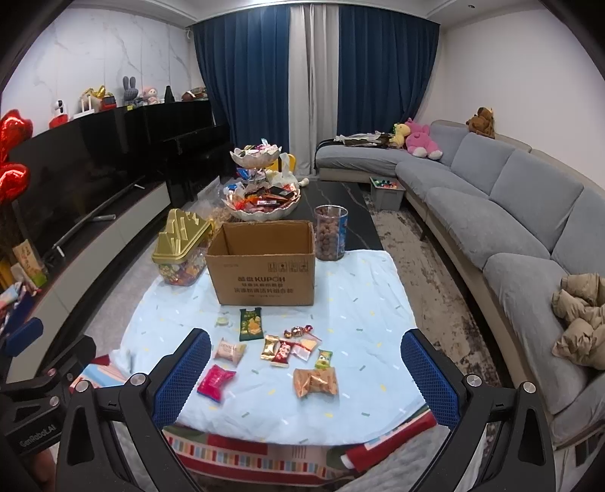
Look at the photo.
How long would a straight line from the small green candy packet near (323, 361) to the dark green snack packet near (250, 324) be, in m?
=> Just about 0.180m.
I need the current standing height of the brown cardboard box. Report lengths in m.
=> I'd say 0.150m.
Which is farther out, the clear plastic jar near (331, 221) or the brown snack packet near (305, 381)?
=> The clear plastic jar is the farther one.
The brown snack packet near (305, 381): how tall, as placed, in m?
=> I'd say 0.040m.
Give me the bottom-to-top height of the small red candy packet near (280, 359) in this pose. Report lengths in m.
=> It stands 0.016m high.
